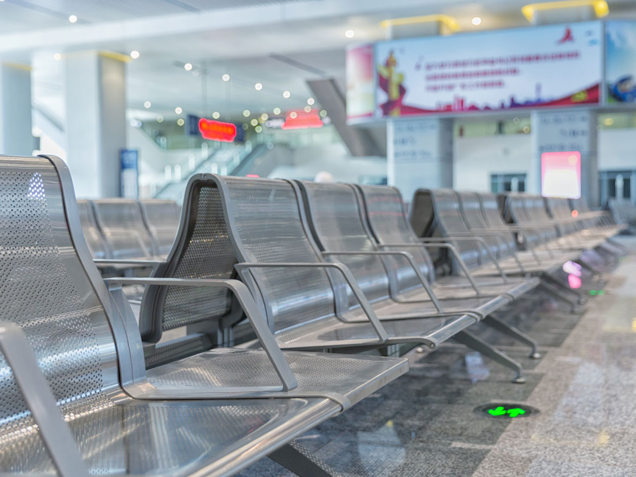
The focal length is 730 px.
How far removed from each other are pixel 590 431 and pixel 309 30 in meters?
12.4

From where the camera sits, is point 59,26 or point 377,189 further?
point 59,26

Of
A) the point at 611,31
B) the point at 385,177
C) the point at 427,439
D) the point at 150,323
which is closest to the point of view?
the point at 150,323

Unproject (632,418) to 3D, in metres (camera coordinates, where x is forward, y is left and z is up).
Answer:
(2.84, -1.23, -0.70)

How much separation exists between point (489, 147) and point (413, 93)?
12.0 m

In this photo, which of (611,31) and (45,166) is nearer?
(45,166)

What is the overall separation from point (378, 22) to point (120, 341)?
13175 mm

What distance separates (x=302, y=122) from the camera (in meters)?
25.2

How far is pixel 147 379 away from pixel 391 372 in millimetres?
580

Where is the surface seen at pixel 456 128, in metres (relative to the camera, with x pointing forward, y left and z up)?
(26.42, -5.04, 3.99)

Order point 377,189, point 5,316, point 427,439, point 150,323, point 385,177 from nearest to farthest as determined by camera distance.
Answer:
point 5,316 → point 150,323 → point 427,439 → point 377,189 → point 385,177

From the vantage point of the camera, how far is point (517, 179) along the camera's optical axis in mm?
25645

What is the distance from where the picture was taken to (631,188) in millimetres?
25563

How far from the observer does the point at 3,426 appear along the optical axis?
53.5 inches

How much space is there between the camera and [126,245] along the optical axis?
524 centimetres

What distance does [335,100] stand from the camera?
67.1ft

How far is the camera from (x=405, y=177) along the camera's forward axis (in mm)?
15216

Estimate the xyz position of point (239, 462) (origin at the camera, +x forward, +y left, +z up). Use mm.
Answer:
(1147, 124, -354)

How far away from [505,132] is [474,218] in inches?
833

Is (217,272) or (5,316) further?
(217,272)

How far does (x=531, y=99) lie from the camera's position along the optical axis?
1379 centimetres

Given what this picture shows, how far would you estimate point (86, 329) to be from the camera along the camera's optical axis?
1.60 meters

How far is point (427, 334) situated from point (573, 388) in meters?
1.45
